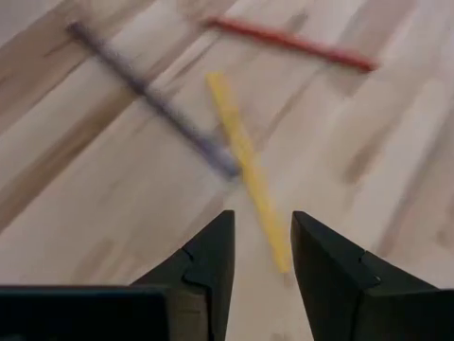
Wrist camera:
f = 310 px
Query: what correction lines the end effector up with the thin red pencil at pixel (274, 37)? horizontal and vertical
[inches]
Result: right 0.8 inches / up 3.0 inches
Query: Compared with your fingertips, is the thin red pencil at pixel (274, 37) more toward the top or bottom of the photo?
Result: top
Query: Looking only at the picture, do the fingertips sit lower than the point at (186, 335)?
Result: no
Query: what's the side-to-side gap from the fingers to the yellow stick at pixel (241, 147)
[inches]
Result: left 0.4 inches
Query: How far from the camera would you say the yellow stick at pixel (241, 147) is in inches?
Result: 9.5 inches
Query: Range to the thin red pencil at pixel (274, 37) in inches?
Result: 10.5 inches
